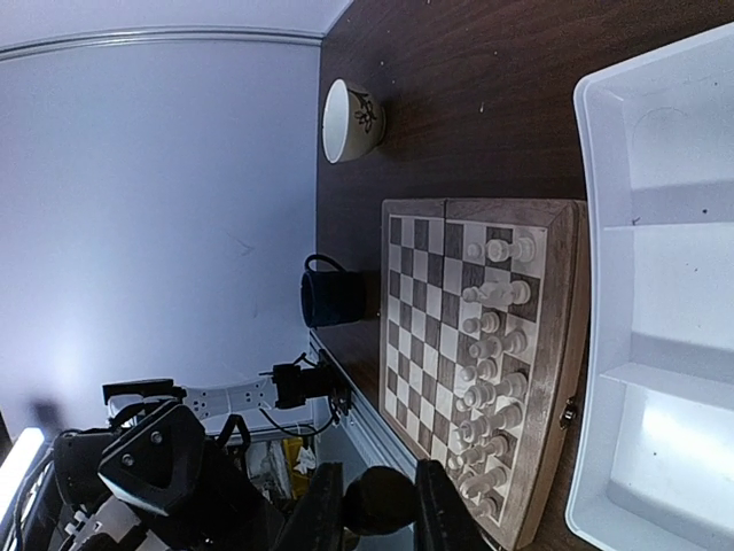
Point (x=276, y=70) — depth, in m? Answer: 0.826m
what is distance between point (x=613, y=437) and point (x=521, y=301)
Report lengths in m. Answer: 0.111m
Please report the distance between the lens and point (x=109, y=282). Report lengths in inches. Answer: 30.1in
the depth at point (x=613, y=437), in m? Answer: 0.195m
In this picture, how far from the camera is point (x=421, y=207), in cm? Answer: 38.1cm
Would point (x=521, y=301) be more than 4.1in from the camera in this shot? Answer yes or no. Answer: yes
